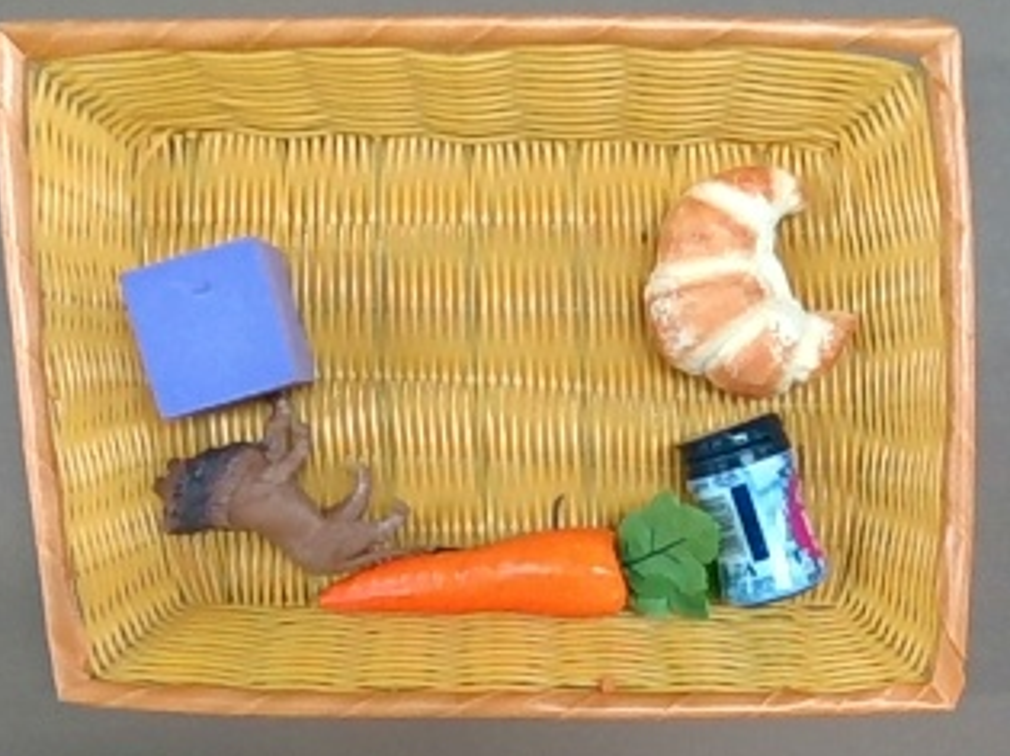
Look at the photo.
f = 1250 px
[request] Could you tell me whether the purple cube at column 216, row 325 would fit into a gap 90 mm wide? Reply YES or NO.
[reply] YES
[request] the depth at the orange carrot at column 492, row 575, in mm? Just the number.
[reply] 554
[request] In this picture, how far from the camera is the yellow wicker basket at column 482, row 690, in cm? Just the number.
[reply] 53.2
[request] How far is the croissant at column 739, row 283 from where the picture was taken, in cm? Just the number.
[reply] 52.2
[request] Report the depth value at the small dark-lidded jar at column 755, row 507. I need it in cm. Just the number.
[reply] 53.6
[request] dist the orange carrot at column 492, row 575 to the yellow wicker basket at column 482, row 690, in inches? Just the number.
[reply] 2.1
